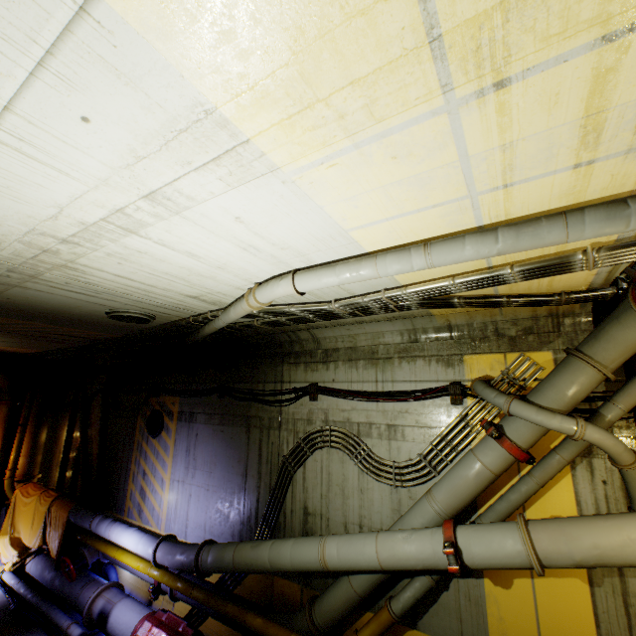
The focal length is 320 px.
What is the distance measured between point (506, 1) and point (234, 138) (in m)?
1.38

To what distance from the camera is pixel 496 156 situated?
1967mm

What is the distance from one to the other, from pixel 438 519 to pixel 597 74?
17.6 ft

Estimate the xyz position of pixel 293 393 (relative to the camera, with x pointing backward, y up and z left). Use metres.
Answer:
(-7.44, -1.76, 0.57)

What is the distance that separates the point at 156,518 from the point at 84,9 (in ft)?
36.6

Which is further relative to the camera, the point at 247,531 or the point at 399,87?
the point at 247,531

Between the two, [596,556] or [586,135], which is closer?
[586,135]

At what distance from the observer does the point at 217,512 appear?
8.00 metres

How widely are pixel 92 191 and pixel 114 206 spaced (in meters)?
0.20

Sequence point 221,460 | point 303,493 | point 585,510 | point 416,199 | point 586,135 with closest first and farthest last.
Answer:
point 586,135
point 416,199
point 585,510
point 303,493
point 221,460

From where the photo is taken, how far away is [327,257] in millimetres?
3449

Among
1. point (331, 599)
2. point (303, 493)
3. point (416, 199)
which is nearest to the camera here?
point (416, 199)

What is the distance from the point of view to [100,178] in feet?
7.29

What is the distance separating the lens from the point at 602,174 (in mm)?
2107

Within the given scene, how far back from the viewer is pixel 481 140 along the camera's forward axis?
6.06 ft

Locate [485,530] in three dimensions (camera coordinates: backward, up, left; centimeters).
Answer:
(-417, -278, -220)

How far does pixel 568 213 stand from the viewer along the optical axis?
2377mm

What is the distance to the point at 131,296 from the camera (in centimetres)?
495

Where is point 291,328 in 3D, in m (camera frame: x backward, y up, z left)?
(-7.13, -0.23, 0.59)

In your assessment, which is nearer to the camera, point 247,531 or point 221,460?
point 247,531

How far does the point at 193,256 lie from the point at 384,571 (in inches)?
218

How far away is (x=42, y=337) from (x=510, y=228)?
11197mm

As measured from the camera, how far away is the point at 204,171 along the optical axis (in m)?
2.14
